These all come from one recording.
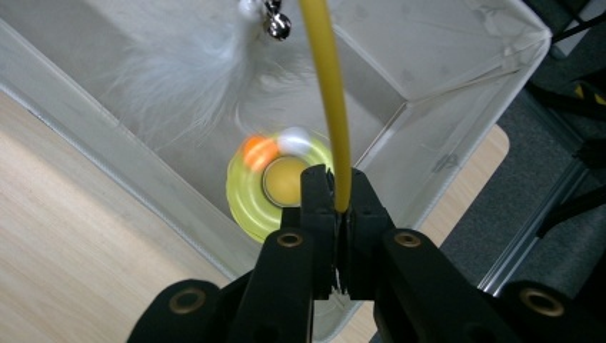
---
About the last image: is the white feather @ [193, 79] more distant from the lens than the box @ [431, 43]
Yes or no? Yes.
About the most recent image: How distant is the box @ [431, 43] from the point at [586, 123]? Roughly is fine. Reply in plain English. That's roughly 1347 millimetres.
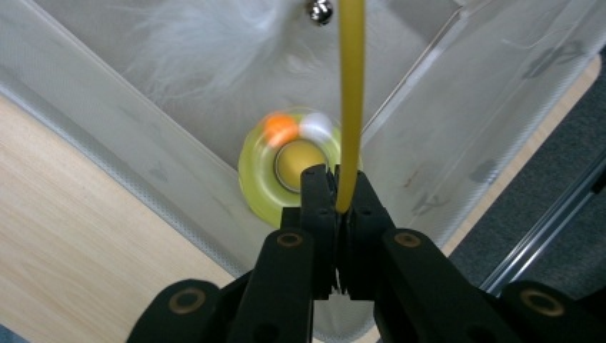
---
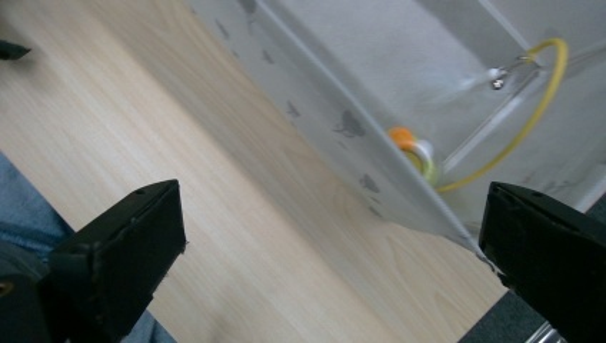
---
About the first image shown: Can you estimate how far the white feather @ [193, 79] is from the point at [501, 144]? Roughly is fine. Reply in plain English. Estimated: 424 millimetres.
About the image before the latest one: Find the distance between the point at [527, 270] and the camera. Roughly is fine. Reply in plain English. About 1129 millimetres.
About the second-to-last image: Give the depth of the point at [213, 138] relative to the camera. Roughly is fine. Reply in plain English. Maybe 305 millimetres.
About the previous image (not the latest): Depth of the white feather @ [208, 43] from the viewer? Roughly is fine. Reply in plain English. About 294 millimetres.
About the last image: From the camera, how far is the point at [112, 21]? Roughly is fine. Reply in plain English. Roughly 372 millimetres.
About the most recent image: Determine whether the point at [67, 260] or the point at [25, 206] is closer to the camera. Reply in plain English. I'd say the point at [67, 260].
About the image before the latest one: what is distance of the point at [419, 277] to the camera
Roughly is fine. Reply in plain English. It's roughly 60 millimetres from the lens.
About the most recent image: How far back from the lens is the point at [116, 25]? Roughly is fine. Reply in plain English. Its depth is about 371 millimetres.
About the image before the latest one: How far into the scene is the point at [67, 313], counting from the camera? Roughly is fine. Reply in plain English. Roughly 314 millimetres.
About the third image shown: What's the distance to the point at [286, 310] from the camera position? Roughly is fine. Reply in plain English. The depth is 356 millimetres.
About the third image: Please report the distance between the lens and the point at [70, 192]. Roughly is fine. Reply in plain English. Estimated at 358 millimetres.
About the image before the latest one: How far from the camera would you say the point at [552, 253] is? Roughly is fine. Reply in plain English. Maybe 1126 millimetres.
